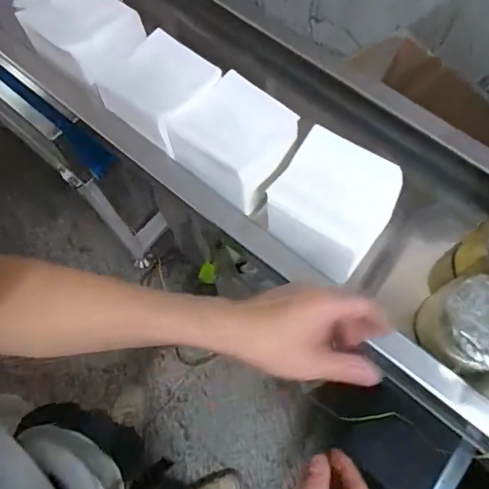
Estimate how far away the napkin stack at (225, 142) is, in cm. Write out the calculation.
Opposite edges: (177, 112), (269, 183)
Physical span: about 14.5 cm
Apparent span = sqrt((269 - 177)^2 + (183 - 112)^2) = 116 px
Focal length: about 440 px
Distance = focal length * physical span / apparent span = 440 * 14.5 / 116 = 55.0 cm
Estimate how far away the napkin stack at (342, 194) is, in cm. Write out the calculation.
Opposite edges: (373, 152), (298, 256)
Physical span: about 15.1 cm
Apparent span = sqrt((373 - 298)^2 + (256 - 152)^2) = 128 px
Distance = focal length * physical span / apparent span = 440 * 15.1 / 128 = 51.9 cm
